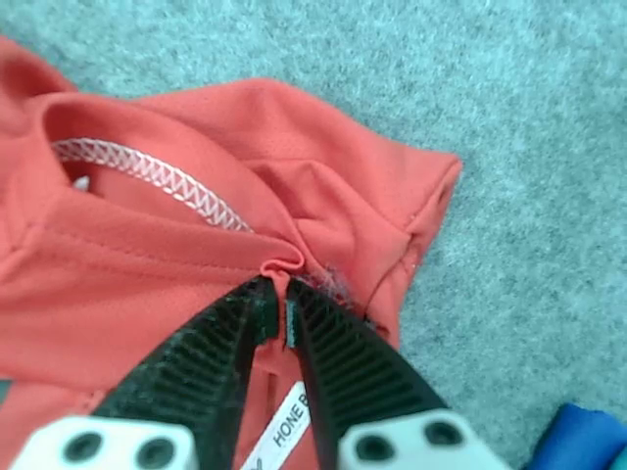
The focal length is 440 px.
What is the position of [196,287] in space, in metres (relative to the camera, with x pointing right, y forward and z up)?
(-0.034, 0.135, -0.017)

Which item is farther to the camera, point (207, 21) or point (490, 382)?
point (490, 382)

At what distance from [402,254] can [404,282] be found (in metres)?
0.010

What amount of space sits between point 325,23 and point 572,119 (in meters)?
0.078

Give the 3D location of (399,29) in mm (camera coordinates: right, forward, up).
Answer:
(25, 123, 55)

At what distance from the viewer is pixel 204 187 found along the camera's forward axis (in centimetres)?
12.7

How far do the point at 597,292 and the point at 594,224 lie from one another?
0.022 m

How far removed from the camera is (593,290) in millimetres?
142

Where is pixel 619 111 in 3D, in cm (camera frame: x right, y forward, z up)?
(9.3, 13.3, 3.6)

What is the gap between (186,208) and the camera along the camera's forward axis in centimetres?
12.9

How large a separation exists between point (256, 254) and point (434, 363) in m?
0.067

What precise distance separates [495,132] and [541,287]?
2.01 inches

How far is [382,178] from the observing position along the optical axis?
0.429ft

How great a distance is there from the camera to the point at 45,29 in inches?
4.60

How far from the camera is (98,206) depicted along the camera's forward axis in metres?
0.118

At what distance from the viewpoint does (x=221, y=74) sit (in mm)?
122

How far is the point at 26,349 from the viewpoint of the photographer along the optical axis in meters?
0.129

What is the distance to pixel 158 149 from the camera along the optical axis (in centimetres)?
12.7

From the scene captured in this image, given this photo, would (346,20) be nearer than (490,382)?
Yes

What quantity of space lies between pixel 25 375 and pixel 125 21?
0.104m
